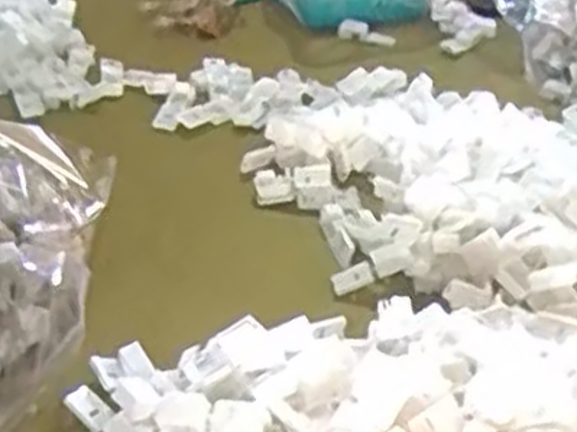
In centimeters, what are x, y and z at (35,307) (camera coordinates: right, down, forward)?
(-14.7, 5.3, 55.8)

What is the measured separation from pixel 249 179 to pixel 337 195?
0.223 feet

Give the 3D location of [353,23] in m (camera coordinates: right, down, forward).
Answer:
(0.062, -0.186, 0.951)

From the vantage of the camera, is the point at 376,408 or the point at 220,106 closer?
the point at 376,408

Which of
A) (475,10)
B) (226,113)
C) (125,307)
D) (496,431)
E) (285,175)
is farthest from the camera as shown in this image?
(475,10)

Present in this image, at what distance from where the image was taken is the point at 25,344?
55.3 centimetres

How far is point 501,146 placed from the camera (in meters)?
0.73

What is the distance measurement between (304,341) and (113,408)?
0.11m

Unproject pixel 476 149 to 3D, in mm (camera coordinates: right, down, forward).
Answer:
(138, -49, 728)

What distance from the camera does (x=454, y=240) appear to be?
645 millimetres

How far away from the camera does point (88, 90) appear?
810 millimetres

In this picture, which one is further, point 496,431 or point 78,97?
point 78,97

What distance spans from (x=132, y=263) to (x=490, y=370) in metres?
0.26

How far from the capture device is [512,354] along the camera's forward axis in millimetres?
538

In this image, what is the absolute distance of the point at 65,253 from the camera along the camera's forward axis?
0.56m

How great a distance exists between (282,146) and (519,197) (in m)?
0.18

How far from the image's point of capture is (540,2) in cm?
92.5

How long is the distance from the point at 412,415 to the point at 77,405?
179mm

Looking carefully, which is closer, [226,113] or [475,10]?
[226,113]

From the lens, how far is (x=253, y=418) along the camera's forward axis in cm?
51.3

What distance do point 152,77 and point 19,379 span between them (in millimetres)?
378

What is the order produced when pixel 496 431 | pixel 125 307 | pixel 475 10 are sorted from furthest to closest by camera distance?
1. pixel 475 10
2. pixel 125 307
3. pixel 496 431

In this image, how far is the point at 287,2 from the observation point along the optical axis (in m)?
0.95
